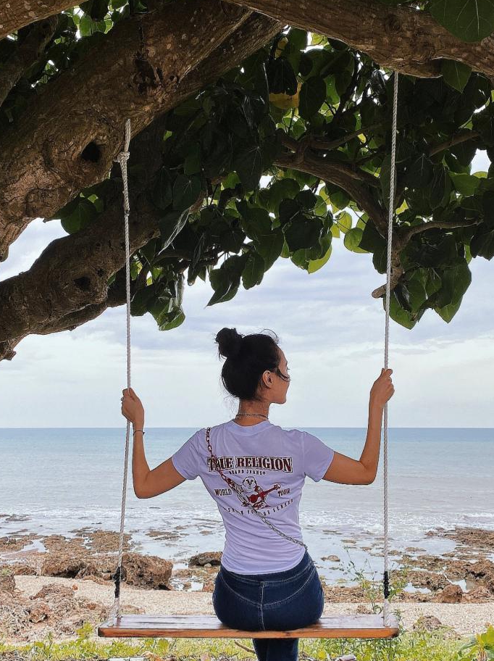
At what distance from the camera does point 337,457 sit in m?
2.82

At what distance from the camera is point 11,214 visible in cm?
299

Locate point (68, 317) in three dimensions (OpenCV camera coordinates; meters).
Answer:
(-0.94, -0.06, 4.19)

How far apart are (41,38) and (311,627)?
2.70 metres

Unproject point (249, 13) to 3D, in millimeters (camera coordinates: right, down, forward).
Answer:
(11, -1156, 2983)

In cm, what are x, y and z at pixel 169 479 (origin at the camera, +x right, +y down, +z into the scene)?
(-29, 56, 292)

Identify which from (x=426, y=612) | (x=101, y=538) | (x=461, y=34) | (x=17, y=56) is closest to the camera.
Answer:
(x=461, y=34)

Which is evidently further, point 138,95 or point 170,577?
point 170,577

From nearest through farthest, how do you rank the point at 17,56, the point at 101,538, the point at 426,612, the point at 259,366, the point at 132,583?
the point at 259,366 → the point at 17,56 → the point at 426,612 → the point at 132,583 → the point at 101,538

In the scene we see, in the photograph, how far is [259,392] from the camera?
9.33 ft

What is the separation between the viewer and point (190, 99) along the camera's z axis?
145 inches

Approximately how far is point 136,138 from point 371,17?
1.45 meters

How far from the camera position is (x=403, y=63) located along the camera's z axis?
2752 millimetres

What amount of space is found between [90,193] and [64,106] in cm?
106

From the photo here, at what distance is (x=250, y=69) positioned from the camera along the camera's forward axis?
3884 mm

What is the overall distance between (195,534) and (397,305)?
12728mm

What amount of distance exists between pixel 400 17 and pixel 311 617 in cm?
205

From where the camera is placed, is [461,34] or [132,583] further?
[132,583]

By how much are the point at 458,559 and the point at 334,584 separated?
299cm

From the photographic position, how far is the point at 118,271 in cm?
402

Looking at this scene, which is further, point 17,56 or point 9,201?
point 17,56

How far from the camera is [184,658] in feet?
13.9

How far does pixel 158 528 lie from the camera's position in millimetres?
17257
